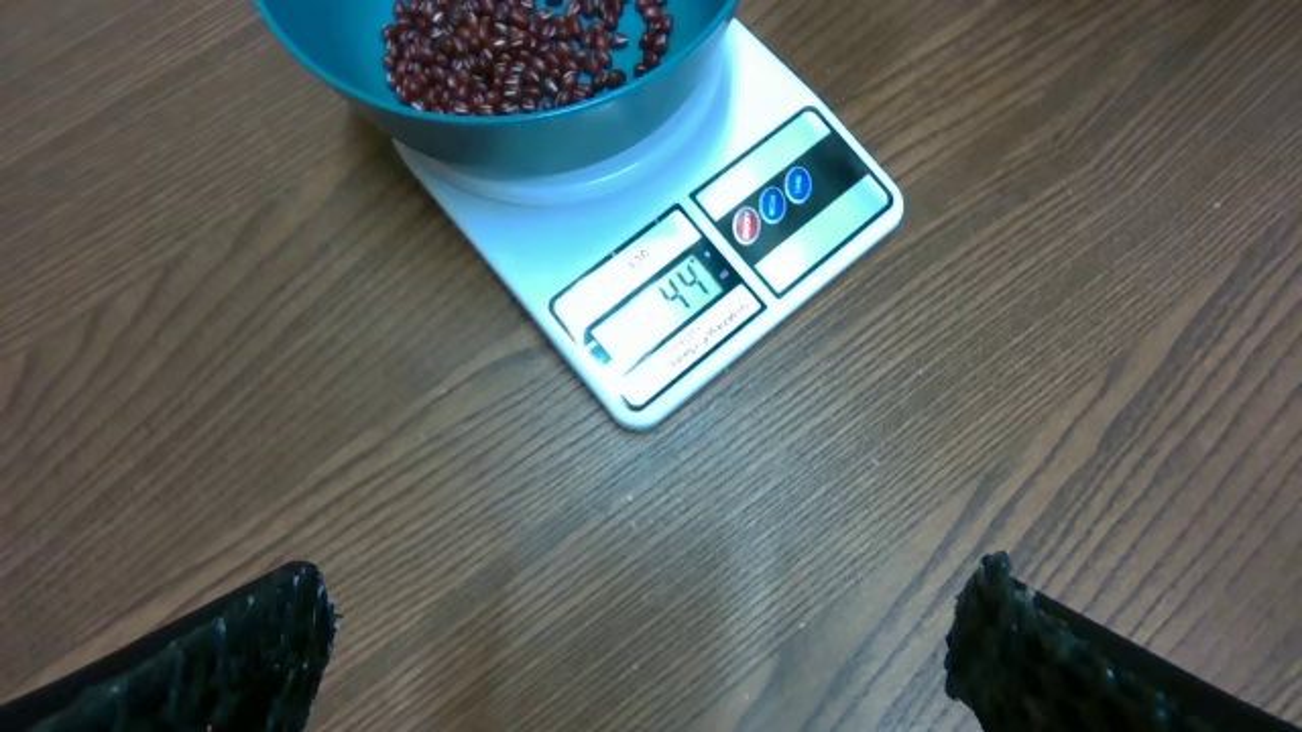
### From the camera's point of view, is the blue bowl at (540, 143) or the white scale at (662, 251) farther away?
the white scale

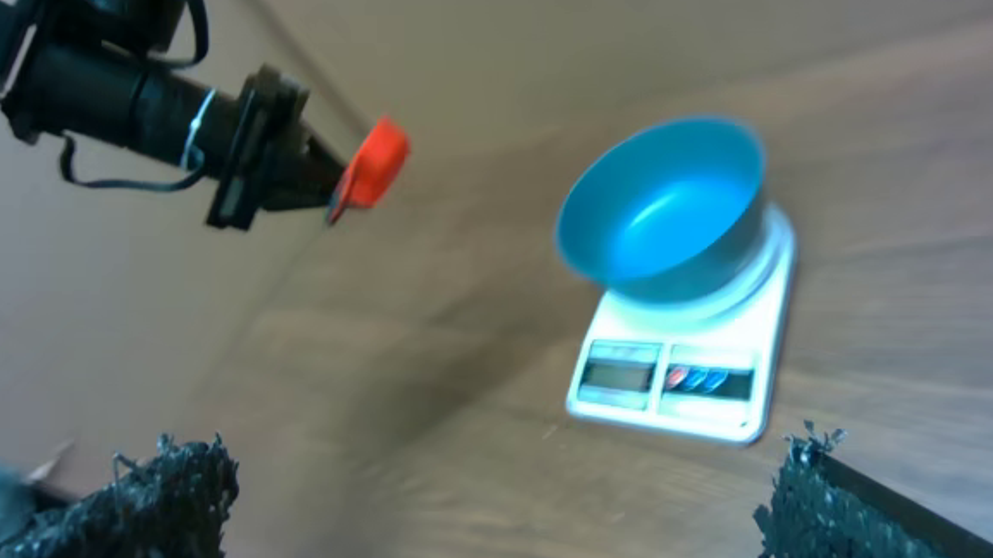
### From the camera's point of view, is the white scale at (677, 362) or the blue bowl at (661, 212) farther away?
the blue bowl

